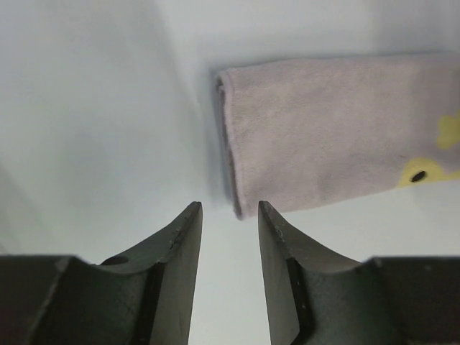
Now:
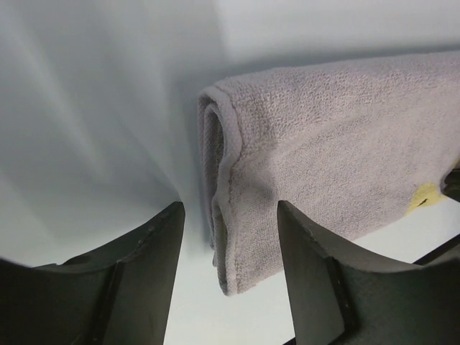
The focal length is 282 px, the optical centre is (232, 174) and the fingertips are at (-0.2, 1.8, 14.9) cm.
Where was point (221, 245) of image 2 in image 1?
[233, 182]
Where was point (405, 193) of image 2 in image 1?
[392, 162]
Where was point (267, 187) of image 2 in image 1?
[262, 141]
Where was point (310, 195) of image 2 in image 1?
[298, 151]
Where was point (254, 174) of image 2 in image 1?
[252, 132]
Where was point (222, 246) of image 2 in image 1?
[234, 182]
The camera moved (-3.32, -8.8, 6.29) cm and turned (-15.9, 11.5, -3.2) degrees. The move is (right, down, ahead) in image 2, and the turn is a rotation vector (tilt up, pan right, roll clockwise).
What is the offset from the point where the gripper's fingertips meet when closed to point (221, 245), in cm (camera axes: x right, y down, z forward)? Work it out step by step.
In image 1: (233, 182)
Lens distortion: small
Corrected for the turn = (233, 182) rotated by (15.9, -11.5, 3.2) degrees = (176, 100)
Disparity in y = 100 − 245 = -145 px
Pixels from centre = 100 − 174 = -74 px
Depth = (focal length × move down − pixels from centre × move ahead) ÷ disparity = (282 × (-8.8) − (-74) × 6.29) ÷ (-145) = (-2481.6 − (-465.46)) ÷ (-145) = -2016.14 ÷ (-145) = 13.9 cm
Right of the camera = (x − centre x) × depth ÷ focal length = (221 − 232) × 13.9 ÷ 282 = -0.5 cm
Down from the camera = (y − centre y) × depth ÷ focal length = (245 − 174) × 13.9 ÷ 282 = 3.5 cm
Offset = (right, down, depth) − fingertips = (-0.5, 3.5, 13.9) − (-0.2, 1.8, 14.9) = (-0.3, 1.7, -1.0) cm
Is that point where the fingertips would close? yes
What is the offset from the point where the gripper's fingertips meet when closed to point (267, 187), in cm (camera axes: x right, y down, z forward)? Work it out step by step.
In image 1: (262, 141)
Lens distortion: small
Corrected for the turn = (262, 141) rotated by (15.9, -11.5, 3.2) degrees = (209, 57)
Disparity in y = 57 − 187 = -130 px
Pixels from centre = 57 − 174 = -117 px
Depth = (focal length × move down − pixels from centre × move ahead) ÷ disparity = (282 × (-8.8) − (-117) × 6.29) ÷ (-130) = (-2481.6 − (-735.93)) ÷ (-130) = -1745.67 ÷ (-130) = 13.4 cm
Right of the camera = (x − centre x) × depth ÷ focal length = (267 − 232) × 13.4 ÷ 282 = 1.7 cm
Down from the camera = (y − centre y) × depth ÷ focal length = (187 − 174) × 13.4 ÷ 282 = 0.6 cm
Offset = (right, down, depth) − fingertips = (1.7, 0.6, 13.4) − (-0.2, 1.8, 14.9) = (1.9, -1.2, -1.5) cm
Is that point where the fingertips would close? no
